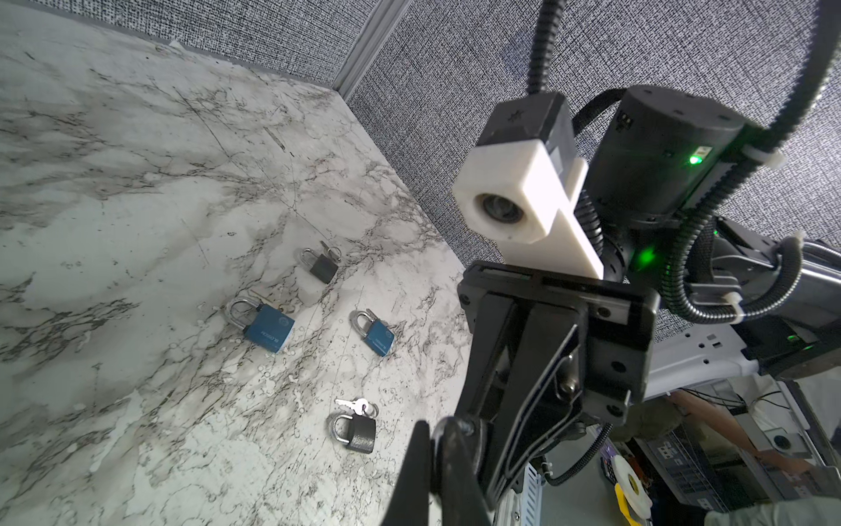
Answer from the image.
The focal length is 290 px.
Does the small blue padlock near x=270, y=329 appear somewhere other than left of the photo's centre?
No
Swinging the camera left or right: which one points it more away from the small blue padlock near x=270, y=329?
Right
